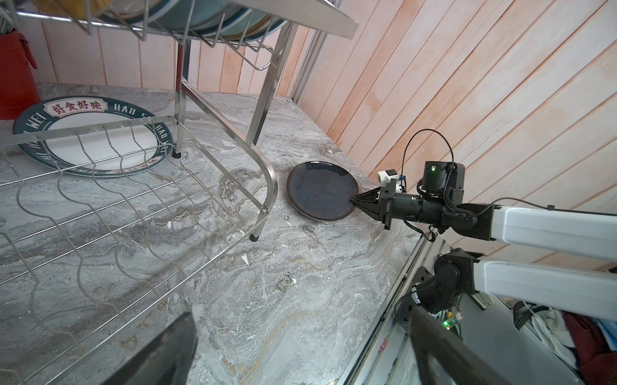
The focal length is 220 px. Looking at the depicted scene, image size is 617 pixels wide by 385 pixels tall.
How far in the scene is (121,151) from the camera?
0.386 metres

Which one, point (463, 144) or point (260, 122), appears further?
point (463, 144)

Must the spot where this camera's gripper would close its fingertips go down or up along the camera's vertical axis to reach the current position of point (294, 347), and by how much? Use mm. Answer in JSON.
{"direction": "down", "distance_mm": 155}

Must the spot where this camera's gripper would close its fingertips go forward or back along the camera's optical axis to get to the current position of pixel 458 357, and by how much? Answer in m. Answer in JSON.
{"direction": "back", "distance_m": 0.028}

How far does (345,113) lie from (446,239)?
55.5cm

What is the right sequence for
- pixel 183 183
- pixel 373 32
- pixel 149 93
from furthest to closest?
pixel 373 32
pixel 149 93
pixel 183 183

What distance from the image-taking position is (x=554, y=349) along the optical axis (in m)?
0.601

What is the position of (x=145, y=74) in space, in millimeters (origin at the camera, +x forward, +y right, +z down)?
(536, -389, -289)

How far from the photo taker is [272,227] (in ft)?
1.436

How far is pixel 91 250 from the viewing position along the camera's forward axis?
283 mm

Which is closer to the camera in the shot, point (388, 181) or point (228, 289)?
point (228, 289)

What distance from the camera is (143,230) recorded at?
1.070 ft

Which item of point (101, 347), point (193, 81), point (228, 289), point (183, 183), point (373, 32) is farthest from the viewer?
point (373, 32)

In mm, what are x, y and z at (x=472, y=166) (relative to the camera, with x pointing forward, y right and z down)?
(635, 504, -89)

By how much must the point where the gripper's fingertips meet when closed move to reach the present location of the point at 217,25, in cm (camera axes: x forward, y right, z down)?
(4.9, -5.5, -15.8)

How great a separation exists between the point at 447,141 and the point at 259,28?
2.119ft

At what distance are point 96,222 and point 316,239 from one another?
1.204ft

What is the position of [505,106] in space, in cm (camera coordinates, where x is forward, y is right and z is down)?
(56.2, 53.0, -22.5)

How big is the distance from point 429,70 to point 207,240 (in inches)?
29.10

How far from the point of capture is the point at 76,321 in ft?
0.776

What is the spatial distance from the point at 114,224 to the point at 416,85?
81.0 cm

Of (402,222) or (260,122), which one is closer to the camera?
(260,122)

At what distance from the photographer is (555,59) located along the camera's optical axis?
0.494 metres

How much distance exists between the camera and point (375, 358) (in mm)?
365

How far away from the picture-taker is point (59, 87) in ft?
1.376

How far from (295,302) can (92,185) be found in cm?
36.3

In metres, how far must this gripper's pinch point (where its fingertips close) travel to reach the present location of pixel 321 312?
0.310
